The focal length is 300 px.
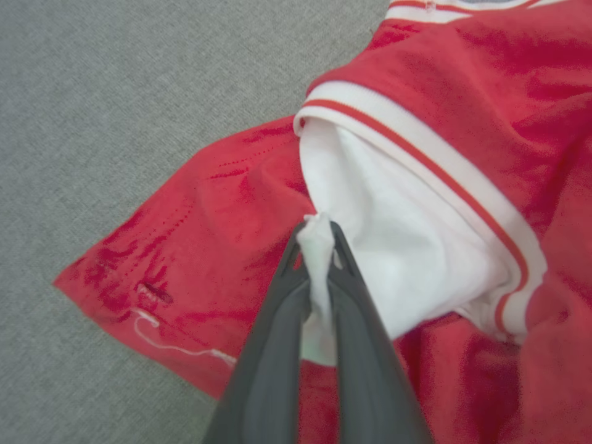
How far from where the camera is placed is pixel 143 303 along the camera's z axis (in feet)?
0.38

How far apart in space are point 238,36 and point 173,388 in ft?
0.56

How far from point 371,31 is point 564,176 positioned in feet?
0.39

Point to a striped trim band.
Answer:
(436, 161)

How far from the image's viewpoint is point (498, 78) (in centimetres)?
10.9

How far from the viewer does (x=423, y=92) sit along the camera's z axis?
0.10 meters

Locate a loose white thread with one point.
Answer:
[171,345]

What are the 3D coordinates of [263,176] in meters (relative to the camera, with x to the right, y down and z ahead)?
(-0.013, -0.018, 0.119)

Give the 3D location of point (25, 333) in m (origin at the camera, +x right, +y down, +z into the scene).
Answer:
(-0.112, 0.047, 0.125)

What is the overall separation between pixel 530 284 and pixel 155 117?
0.17 m

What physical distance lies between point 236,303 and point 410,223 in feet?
0.23

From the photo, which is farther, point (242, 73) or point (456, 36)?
point (242, 73)

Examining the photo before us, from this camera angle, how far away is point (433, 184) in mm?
102

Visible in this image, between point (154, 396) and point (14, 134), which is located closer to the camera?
point (154, 396)

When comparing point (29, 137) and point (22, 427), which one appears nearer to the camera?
point (22, 427)

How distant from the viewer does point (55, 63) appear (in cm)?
15.8

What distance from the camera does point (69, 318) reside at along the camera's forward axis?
0.413ft

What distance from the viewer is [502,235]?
0.335 feet

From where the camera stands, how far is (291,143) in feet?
0.41
